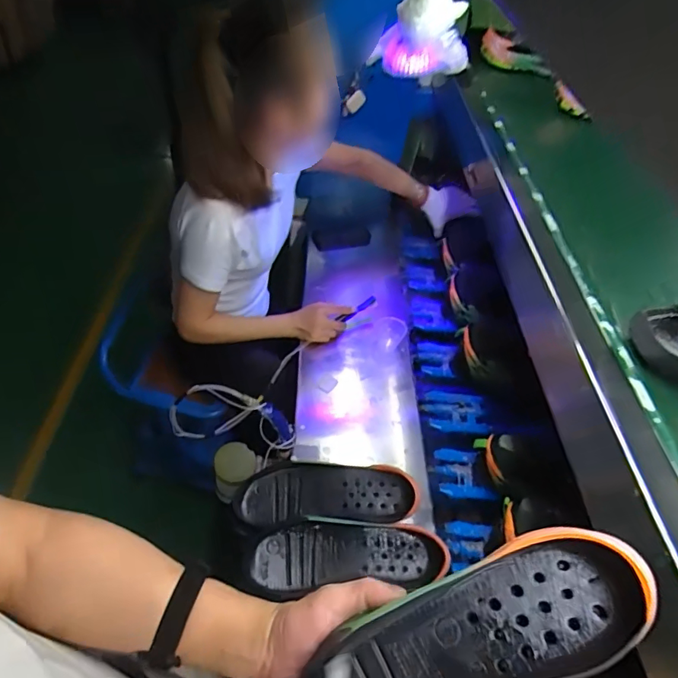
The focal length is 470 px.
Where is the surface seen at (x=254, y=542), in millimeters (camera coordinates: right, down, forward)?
(-128, 299, 661)

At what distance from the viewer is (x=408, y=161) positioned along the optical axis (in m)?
1.448

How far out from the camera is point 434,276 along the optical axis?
1309mm

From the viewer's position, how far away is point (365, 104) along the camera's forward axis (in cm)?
127.7

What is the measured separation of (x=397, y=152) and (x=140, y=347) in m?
0.910

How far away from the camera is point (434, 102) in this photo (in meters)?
1.302

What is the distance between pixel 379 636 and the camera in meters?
0.348

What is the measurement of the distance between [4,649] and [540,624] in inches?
13.19

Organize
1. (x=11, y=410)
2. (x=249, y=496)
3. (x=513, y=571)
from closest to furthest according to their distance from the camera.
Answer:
1. (x=513, y=571)
2. (x=249, y=496)
3. (x=11, y=410)

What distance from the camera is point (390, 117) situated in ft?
4.335

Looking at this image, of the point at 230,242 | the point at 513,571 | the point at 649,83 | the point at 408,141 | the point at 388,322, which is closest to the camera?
the point at 513,571

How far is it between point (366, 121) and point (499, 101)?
0.337 m

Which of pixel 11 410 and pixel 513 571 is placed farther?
pixel 11 410

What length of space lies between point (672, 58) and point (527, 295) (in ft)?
1.981

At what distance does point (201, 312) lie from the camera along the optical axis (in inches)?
36.98

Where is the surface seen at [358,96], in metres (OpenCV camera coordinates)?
(0.033, -0.603, 1.257)

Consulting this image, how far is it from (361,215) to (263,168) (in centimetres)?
74.5

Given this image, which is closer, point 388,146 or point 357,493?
point 357,493

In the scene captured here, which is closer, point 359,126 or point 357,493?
point 357,493

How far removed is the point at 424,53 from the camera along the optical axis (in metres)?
0.770

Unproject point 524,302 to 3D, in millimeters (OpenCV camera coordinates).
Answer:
(368, -70, 1050)

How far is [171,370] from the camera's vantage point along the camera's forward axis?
3.979 ft

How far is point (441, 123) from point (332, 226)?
1.377ft
